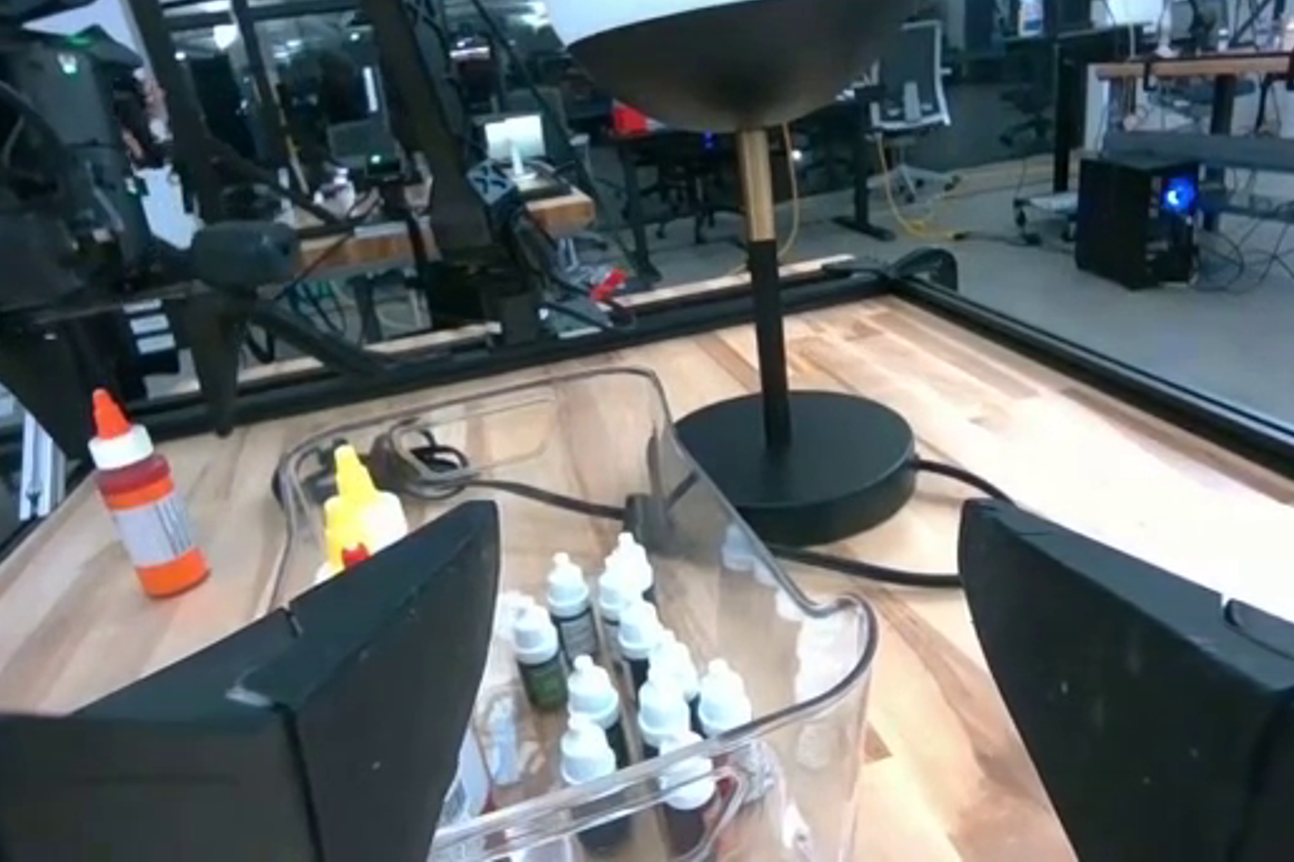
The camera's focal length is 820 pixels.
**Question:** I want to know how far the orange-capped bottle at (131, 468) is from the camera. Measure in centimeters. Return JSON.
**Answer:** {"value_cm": 43.6}

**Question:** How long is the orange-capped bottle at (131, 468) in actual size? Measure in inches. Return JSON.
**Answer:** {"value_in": 4.6}

